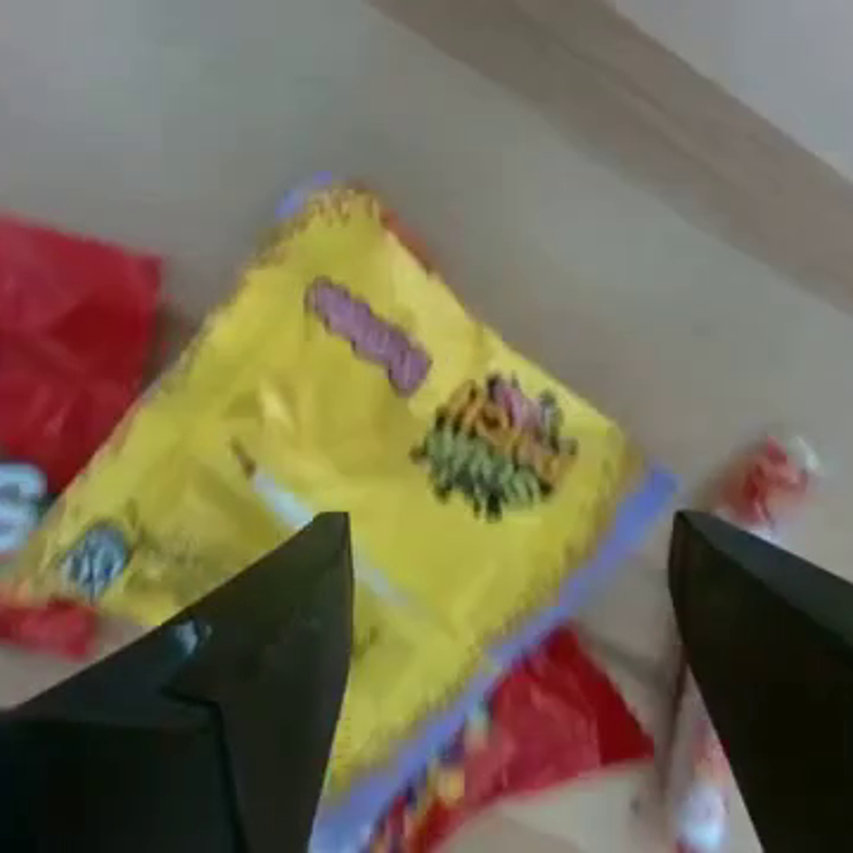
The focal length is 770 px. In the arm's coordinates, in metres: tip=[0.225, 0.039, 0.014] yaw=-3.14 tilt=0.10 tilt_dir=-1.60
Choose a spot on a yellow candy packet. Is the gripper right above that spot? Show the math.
Yellow candy packet: pixel (347, 401)
Going straight down, the gripper lands at: (526, 509)
Error right in the picture ≈ -0.028 m
Error up in the picture ≈ 0.018 m
Picture right, in the arm's axes = (cos(yaw), sin(yaw)) = (cos(-3.14), sin(-3.14)) = (-1.000, -0.002)
Picture up, in the arm's axes = (-sin(yaw), cos(yaw)) = (0.002, -1.000)
Move = error right × picture right + error up × picture up = -0.028 × (-1.000, -0.002) + 0.018 × (0.002, -1.000) = (0.028, -0.018) m
Target = tip + move = (0.225, 0.039) + (0.028, -0.018) = (0.253, 0.021) m
Length of the move = √(0.028² + (-0.018)²) = 0.033 m
Lined up (within 0.02 m)? 0.033 ≥ 0.02, so no
